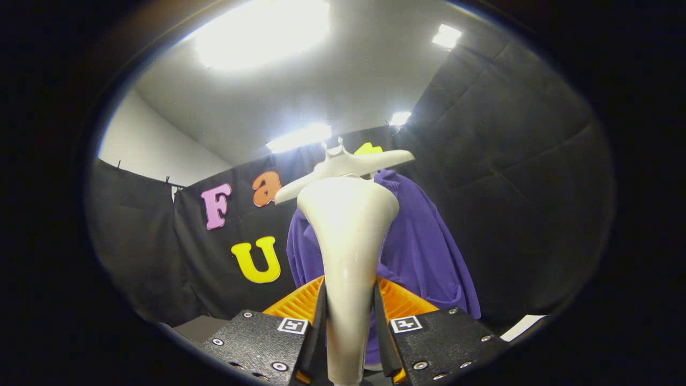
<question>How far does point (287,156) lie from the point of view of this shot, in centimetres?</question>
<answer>110.6</answer>
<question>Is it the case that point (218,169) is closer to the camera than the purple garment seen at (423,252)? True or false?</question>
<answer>false</answer>
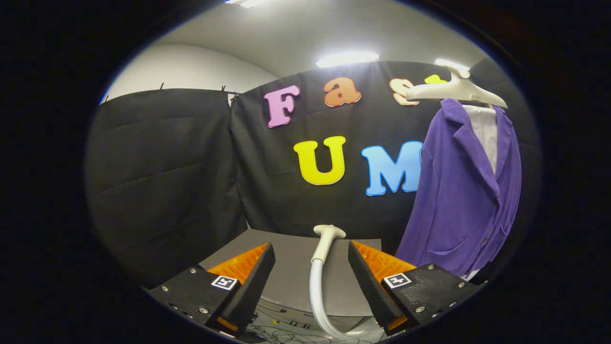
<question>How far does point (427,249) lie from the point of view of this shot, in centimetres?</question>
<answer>25.7</answer>
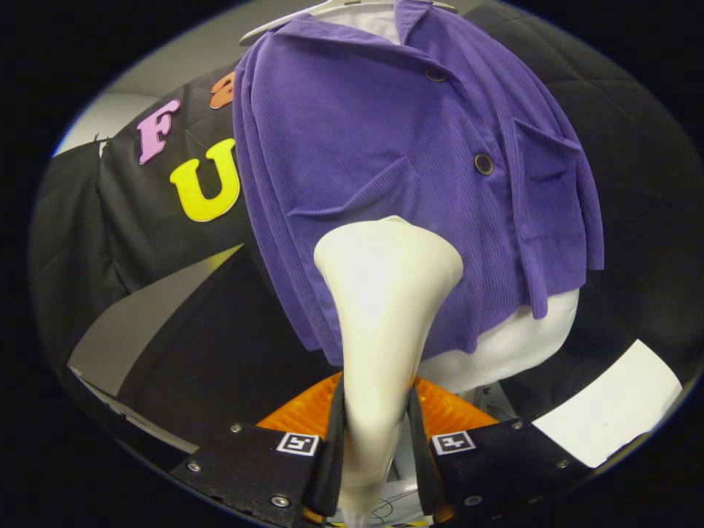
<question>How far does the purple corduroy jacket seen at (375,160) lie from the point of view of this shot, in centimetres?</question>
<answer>19.9</answer>
